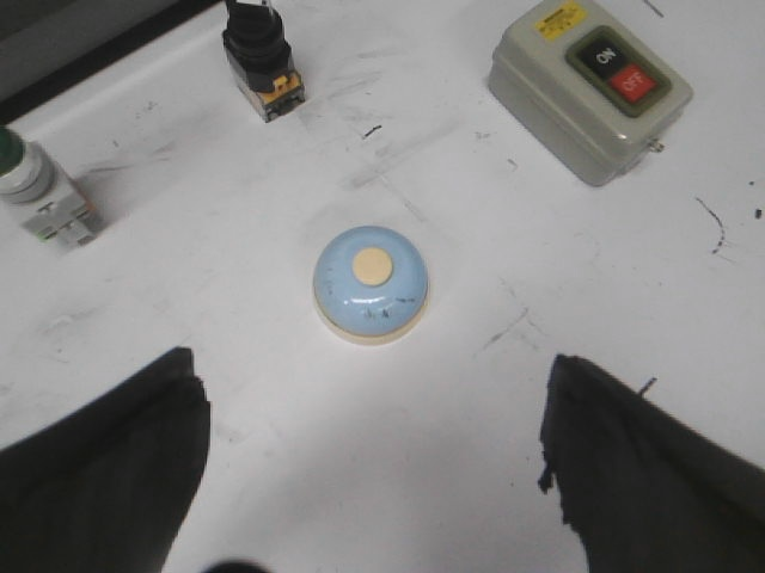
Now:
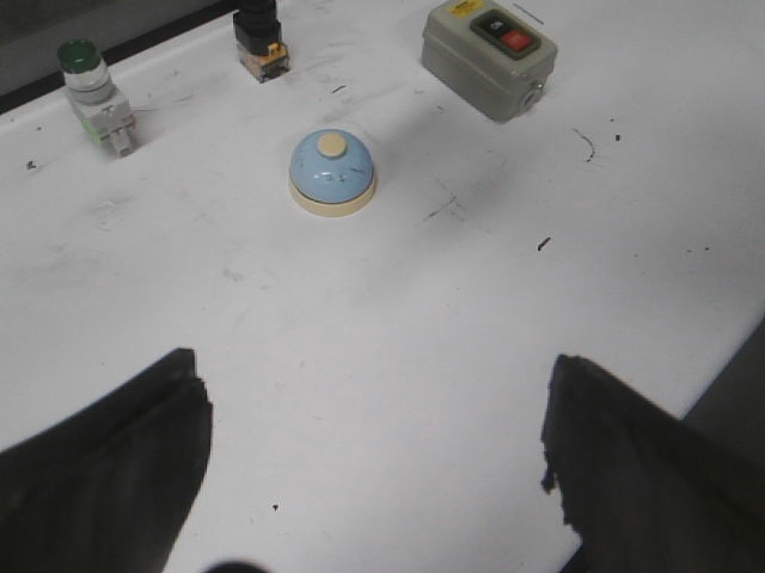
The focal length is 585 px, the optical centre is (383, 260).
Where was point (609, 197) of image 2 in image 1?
[740, 312]
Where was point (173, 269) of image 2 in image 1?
hidden
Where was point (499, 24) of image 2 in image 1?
[609, 55]
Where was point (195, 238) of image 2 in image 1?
hidden
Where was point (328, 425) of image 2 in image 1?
out of view
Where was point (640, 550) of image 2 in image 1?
on the gripper
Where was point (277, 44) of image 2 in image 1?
[287, 76]
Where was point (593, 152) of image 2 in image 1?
[722, 237]
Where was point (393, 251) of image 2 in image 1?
[441, 398]
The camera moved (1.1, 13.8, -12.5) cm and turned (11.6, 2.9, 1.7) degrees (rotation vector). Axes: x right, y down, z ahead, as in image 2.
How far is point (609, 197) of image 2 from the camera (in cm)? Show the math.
Same point in image 1: (740, 312)
Lens distortion: small
Corrected for the turn = (740, 312) rotated by (-11.6, -2.9, -1.7) degrees = (716, 421)
Shift in y = 421 - 197 = 224 px
Pixels from centre = 421 - 260 = 161 px
Depth = (focal length · move down - pixels from centre · move ahead) / shift = (585 · 13.8 - 161 · (-12.5)) / 224 = (8073 - (-2012.5)) / 224 = 10085.5 / 224 = 45.0 cm
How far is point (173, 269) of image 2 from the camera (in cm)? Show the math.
Same point in image 1: hidden, so can't triangulate
Depth by eye ≈ 38.9 cm
